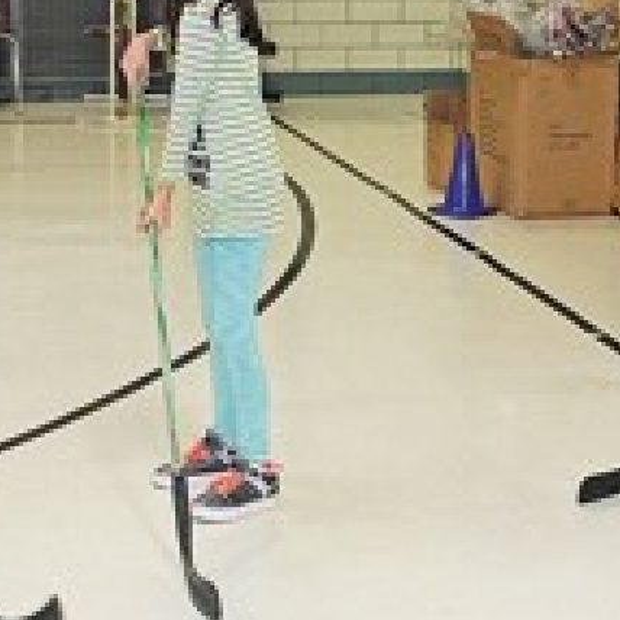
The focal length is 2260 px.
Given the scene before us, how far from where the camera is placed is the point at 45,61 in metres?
12.8

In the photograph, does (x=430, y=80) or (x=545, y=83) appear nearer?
(x=545, y=83)

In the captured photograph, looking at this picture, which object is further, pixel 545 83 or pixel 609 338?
pixel 545 83

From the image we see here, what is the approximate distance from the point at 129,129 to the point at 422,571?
7.10m

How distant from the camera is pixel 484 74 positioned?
953cm

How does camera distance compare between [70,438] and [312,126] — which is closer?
[70,438]

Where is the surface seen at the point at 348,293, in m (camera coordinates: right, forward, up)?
(0.13, 7.91, 0.06)

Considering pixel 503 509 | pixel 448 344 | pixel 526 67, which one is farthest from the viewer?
pixel 526 67

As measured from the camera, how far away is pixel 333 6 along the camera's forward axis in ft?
43.3

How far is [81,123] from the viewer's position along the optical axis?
12.0m

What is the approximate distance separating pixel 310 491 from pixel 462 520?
1.42 ft

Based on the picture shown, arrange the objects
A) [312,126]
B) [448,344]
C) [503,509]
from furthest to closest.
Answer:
1. [312,126]
2. [448,344]
3. [503,509]

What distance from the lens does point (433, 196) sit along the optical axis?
9.94 m

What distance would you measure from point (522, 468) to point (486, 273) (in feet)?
8.19

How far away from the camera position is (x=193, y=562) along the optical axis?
499 cm

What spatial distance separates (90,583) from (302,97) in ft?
28.0

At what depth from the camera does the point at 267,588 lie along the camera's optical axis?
4905 mm

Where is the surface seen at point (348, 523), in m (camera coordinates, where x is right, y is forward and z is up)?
(0.09, 5.37, -0.51)

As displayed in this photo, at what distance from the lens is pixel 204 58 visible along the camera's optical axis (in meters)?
5.09

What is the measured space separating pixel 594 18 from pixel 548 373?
2.92 m

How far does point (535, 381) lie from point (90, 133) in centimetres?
542

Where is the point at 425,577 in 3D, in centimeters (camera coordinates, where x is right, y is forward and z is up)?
(25, 500, -59)

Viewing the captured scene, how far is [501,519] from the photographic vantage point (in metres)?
5.42
